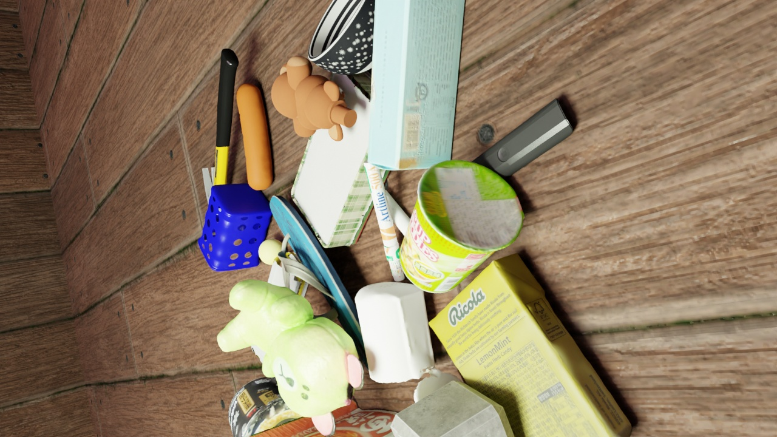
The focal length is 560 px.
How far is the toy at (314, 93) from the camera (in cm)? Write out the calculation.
Edges: (282, 67), (351, 127)
True size: about 10.3 cm
Size in pixels = sqrt((351 - 282)^2 + (127 - 67)^2) = 91 px
Depth = focal length * true size / size in pixels = 560 * 10.3 / 91 = 63.4 cm
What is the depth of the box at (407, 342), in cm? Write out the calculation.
Edges: (374, 283), (421, 399)
True size: about 13.5 cm
Size in pixels = sqrt((421 - 374)^2 + (399 - 283)^2) = 125 px
Depth = focal length * true size / size in pixels = 560 * 13.5 / 125 = 60.5 cm
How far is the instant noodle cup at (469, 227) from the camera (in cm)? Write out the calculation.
Edges: (449, 160), (449, 290)
True size: about 12.3 cm
Size in pixels = 290 - 160 = 130 px
Depth = focal length * true size / size in pixels = 560 * 12.3 / 130 = 53.0 cm
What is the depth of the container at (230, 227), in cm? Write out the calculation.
Edges: (233, 183), (233, 270)
True size: about 13.9 cm
Size in pixels = 270 - 183 = 87 px
Depth = focal length * true size / size in pixels = 560 * 13.9 / 87 = 89.5 cm
